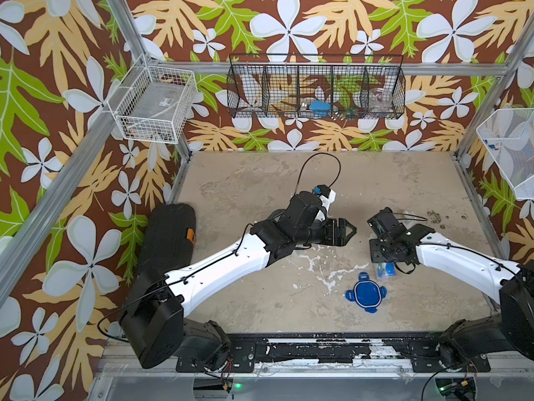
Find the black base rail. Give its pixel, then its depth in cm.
(418, 353), 76.1 cm
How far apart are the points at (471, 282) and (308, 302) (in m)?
0.48
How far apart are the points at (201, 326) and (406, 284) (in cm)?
60.4
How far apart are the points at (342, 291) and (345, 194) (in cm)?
36.2
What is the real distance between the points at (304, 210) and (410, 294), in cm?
50.2
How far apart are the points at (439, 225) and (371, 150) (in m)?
0.43
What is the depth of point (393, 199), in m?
1.08
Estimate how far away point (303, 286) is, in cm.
87.8
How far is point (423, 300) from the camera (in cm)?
85.3
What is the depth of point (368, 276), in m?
0.90
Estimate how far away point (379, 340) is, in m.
0.79
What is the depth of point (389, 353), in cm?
76.6
